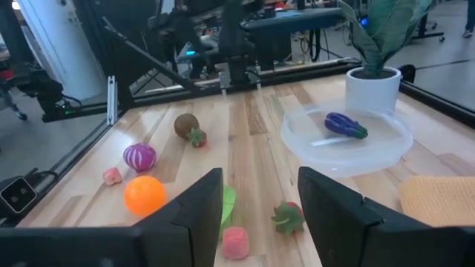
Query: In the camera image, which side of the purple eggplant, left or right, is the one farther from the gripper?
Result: Right
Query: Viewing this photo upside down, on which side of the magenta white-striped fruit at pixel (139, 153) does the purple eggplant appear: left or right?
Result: Left
